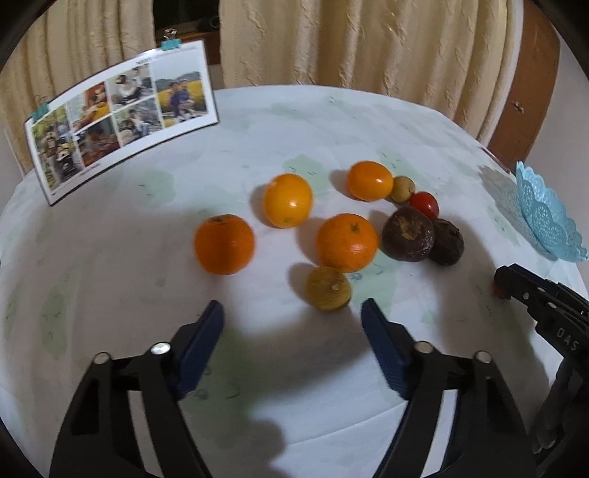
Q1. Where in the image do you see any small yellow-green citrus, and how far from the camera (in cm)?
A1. column 328, row 288, 11.9 centimeters

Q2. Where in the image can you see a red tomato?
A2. column 424, row 204

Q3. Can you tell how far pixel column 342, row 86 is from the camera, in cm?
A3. 52.6

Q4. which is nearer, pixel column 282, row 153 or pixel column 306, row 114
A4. pixel column 282, row 153

